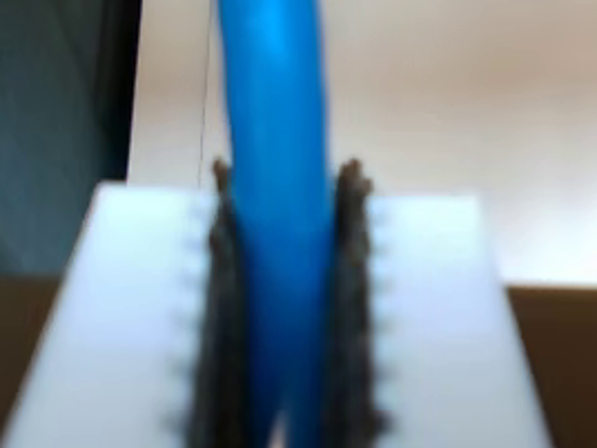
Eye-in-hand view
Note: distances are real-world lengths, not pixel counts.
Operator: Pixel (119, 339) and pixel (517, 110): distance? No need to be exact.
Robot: Roughly 1.9 m
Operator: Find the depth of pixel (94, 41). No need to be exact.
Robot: Roughly 1.7 m
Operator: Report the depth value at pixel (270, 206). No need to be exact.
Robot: Roughly 0.1 m
